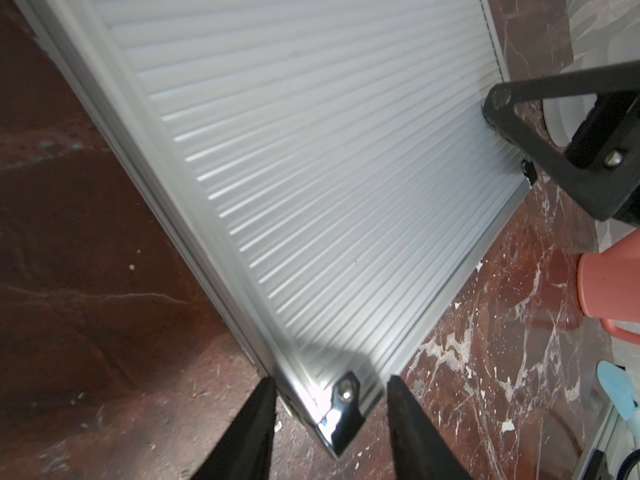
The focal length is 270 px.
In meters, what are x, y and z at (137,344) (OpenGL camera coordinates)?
(-0.074, -0.040, -0.113)

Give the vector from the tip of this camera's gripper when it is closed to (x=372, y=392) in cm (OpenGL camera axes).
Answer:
(1.5, -0.1, 0.0)

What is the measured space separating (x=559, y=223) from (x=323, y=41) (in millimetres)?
445

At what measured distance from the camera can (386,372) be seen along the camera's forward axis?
0.100m

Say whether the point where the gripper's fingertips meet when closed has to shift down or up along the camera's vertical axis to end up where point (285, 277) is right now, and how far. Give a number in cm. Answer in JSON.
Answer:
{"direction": "up", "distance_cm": 3.9}

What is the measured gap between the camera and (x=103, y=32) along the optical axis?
6.1 centimetres

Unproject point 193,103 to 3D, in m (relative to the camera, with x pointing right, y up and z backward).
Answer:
(-0.032, 0.033, -0.070)

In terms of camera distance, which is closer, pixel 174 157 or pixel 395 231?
pixel 174 157

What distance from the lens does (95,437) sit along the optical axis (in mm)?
105

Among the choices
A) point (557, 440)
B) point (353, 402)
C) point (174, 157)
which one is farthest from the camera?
point (557, 440)

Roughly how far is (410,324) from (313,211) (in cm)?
6.1

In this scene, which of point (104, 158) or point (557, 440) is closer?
point (104, 158)

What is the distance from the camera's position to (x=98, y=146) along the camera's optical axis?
110mm

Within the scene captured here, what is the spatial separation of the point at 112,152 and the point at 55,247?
0.128 feet

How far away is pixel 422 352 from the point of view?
204mm

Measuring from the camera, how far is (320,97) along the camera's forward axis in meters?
0.093

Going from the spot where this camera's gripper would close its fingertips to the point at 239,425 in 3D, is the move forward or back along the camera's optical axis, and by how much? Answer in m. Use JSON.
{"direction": "back", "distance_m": 0.023}

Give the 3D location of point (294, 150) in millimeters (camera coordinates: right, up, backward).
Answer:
(-8, 27, -86)

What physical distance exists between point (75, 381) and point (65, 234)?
0.167ft

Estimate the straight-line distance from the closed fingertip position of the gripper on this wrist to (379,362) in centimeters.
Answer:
2.0

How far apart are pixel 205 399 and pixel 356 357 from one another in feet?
0.255

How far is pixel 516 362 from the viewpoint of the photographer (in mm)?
282

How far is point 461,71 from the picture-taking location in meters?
0.141

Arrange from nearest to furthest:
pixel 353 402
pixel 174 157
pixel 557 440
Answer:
pixel 174 157 → pixel 353 402 → pixel 557 440

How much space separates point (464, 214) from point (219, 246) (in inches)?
4.88

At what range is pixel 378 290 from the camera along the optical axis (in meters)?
0.101
